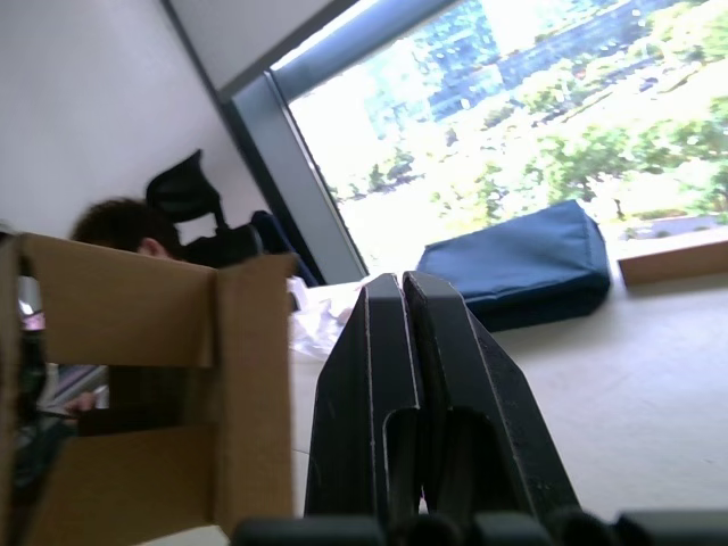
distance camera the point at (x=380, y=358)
67 mm
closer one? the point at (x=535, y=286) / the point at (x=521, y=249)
the point at (x=535, y=286)
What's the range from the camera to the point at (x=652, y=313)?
376 mm
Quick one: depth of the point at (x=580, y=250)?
471 mm
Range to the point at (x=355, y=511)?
57 mm
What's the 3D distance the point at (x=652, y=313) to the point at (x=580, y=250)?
112 mm
